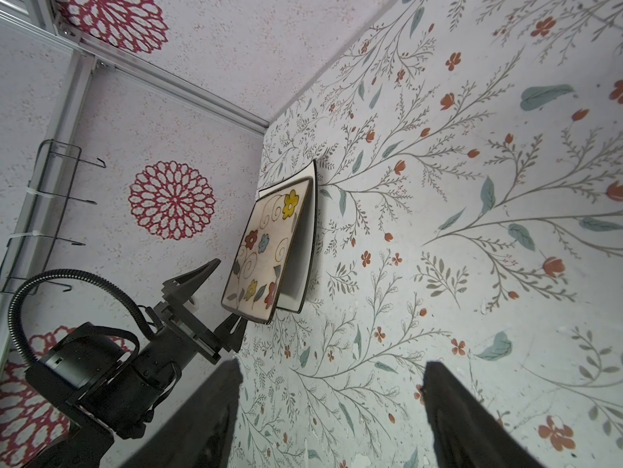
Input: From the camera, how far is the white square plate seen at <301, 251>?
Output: roughly 40.5 cm
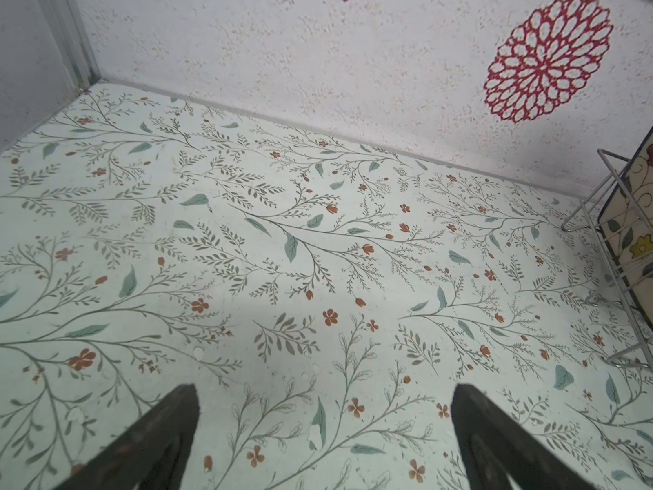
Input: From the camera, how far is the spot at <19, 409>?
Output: roughly 19.0 cm
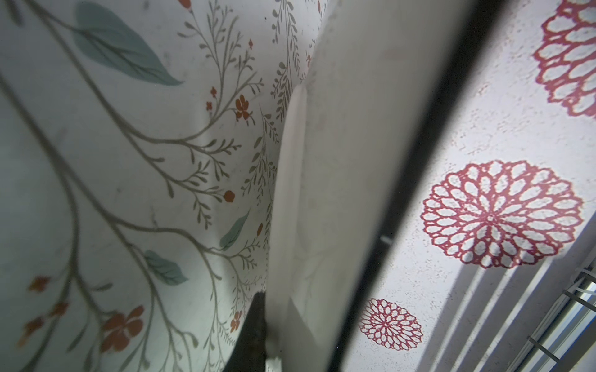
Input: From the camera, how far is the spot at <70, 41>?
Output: roughly 5.5 cm
